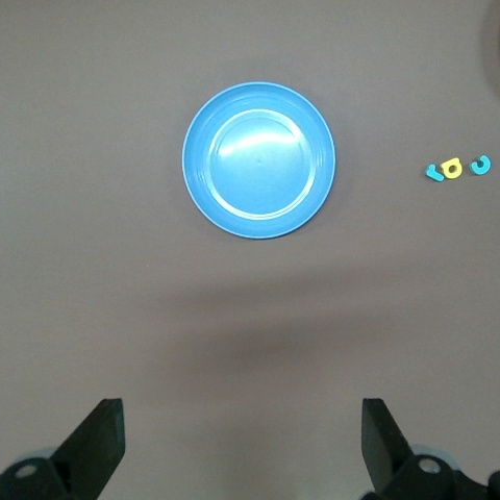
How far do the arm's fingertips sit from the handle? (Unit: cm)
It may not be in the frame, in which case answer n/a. n/a
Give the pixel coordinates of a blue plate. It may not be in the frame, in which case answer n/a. [257, 159]
